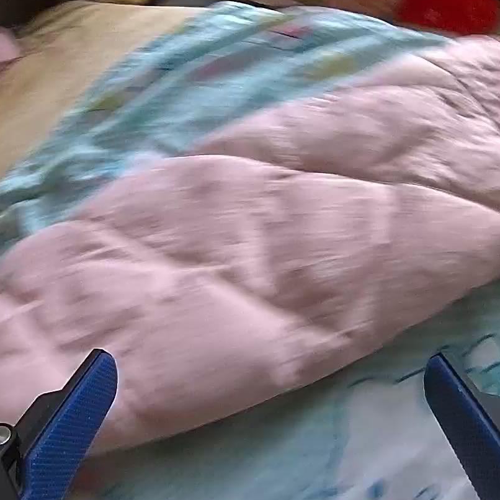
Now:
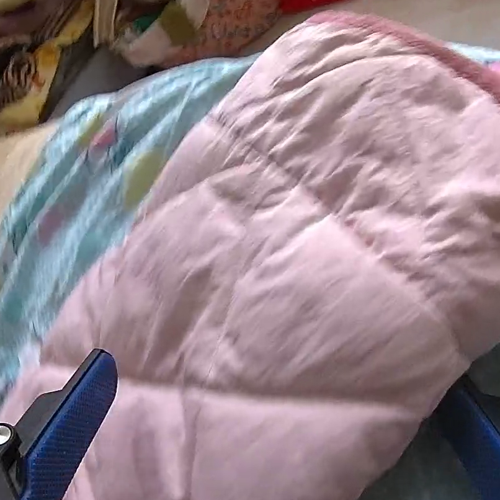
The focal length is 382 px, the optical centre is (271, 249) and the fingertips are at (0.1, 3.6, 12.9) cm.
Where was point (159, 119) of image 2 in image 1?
[350, 37]
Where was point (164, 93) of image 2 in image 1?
[355, 24]
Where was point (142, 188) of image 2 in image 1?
[335, 73]
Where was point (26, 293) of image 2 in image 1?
[158, 113]
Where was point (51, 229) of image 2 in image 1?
[216, 73]
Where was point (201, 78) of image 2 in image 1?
[387, 29]
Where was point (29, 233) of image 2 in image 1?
[184, 69]
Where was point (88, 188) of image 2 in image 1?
[258, 59]
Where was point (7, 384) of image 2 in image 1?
[100, 179]
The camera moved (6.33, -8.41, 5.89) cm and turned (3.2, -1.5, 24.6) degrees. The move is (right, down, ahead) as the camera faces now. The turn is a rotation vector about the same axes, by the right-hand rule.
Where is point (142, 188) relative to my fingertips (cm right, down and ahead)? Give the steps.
Match in image 1: (335, 73)
Lens distortion: significant, but it mostly cancels in the depth
Without the rotation = (335, 73) rotated by (-3.2, 1.5, -24.6) degrees = (270, 85)
Parallax in x = 270 - 142 = 128 px
Pixels from centre = 270 - 271 = -1 px
Depth = (focal length * move right - pixels from centre * move ahead) / parallax = (382 * 6.33 - (-1) * 5.89) / 128 = (2418.06 - (-5.89)) / 128 = 2423.95 / 128 = 18.9 cm
Right of the camera ≈ -6.7 cm
Down from the camera ≈ -3.2 cm
From the fingertips = (right, down, depth) - fingertips = (-6.7, -3.2, 18.9) - (0.1, 3.6, 12.9) = (-6.8, -6.8, 6.0) cm
Would the fingertips close on that exact spot? no
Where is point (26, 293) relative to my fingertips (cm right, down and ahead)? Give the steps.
Match in image 1: (158, 113)
Lens distortion: too large to triangulate
Estimated depth ≈ 23.9 cm
Right of the camera ≈ -18.1 cm
Down from the camera ≈ 3.2 cm
From the fingertips = (right, down, depth) - fingertips = (-18.1, 3.2, 23.9) - (0.1, 3.6, 12.9) = (-18.2, -0.4, 11.0) cm
Would the fingertips close on that exact spot? no
